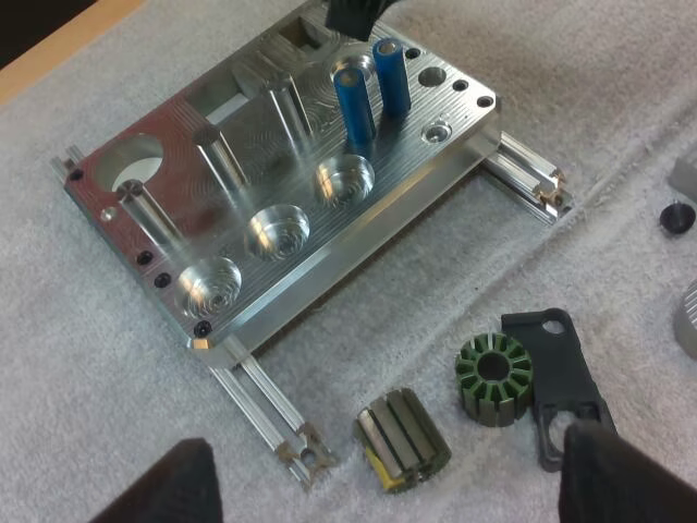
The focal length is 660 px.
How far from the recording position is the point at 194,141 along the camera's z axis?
378 mm

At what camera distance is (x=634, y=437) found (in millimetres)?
344

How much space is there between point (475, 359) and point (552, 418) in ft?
0.171

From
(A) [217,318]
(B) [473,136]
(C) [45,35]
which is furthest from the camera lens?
(C) [45,35]

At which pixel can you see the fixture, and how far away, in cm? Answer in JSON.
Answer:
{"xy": [317, 278], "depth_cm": 38.5}

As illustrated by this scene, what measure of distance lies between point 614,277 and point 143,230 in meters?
0.282

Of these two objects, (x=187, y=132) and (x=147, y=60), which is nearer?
(x=187, y=132)

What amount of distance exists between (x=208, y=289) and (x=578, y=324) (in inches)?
8.33

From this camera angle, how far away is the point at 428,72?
424 millimetres

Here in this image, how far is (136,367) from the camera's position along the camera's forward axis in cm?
42.0

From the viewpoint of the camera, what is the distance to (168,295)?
1.238 feet

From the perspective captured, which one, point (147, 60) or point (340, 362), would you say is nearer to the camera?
point (340, 362)

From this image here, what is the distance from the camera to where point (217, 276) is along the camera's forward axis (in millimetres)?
380

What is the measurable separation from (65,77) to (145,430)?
34.1 centimetres

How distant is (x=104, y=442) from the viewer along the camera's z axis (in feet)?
1.305

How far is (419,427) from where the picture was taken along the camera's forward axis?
0.338 metres

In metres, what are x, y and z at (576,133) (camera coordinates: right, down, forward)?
(0.143, -0.094, 0.447)

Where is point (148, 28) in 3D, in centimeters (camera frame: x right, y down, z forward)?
(-18.8, -21.5, 58.8)
